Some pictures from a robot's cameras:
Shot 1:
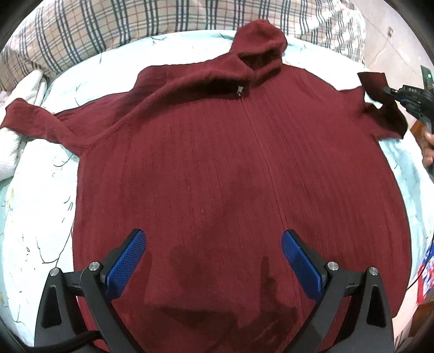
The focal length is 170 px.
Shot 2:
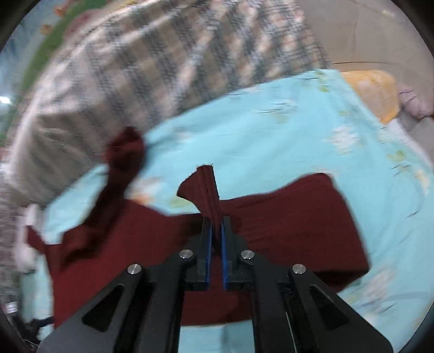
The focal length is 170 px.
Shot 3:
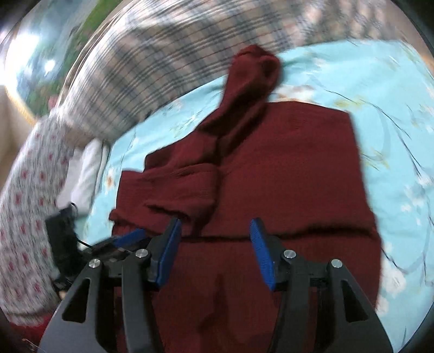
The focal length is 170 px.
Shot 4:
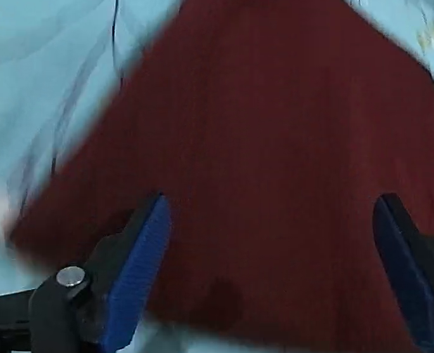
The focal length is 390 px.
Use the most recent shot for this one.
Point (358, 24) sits 28.5 centimeters from the camera.
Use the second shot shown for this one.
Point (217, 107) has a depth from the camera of 36.2 centimeters.
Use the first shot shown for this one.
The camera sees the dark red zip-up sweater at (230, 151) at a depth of 19.2 centimeters.
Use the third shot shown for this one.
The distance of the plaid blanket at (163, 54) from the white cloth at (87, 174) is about 51.3 centimeters.
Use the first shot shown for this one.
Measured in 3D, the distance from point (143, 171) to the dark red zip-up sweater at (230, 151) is 10.1 centimeters.
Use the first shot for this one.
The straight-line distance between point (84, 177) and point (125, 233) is 9.5 centimeters.
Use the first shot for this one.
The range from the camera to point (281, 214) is 15.9 centimeters.
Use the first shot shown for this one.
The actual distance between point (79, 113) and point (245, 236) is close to 32.9 centimeters.
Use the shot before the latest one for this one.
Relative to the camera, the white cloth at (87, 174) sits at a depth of 51.6 centimeters.
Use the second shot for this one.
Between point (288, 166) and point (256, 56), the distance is 30.4 centimeters.
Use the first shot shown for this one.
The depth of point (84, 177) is 16.1 centimeters.
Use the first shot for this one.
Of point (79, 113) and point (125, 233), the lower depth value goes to point (125, 233).
